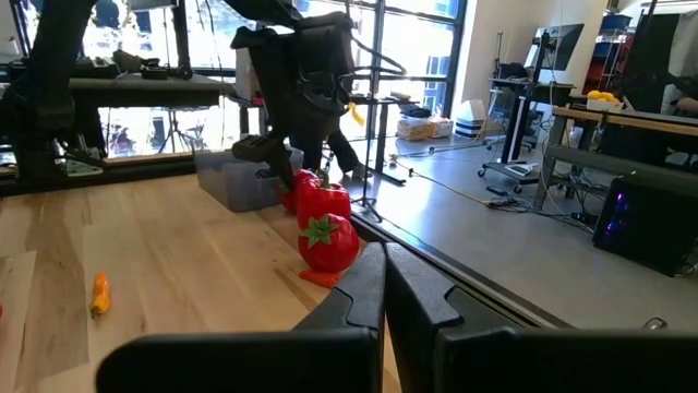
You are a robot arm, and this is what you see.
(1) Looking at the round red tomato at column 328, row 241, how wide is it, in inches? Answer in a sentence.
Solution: The estimated width of the round red tomato at column 328, row 241 is 2.7 inches.
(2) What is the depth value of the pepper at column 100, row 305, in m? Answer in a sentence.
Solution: From where the picture was taken, the pepper at column 100, row 305 is about 0.325 meters away.
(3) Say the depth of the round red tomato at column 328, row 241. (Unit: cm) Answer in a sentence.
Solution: Seen from the camera, the round red tomato at column 328, row 241 lies at a depth of 38.6 centimeters.
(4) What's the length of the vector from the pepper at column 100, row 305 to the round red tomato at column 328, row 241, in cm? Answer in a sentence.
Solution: Taking depth into account, the pepper at column 100, row 305 and the round red tomato at column 328, row 241 are 22.3 centimeters apart.
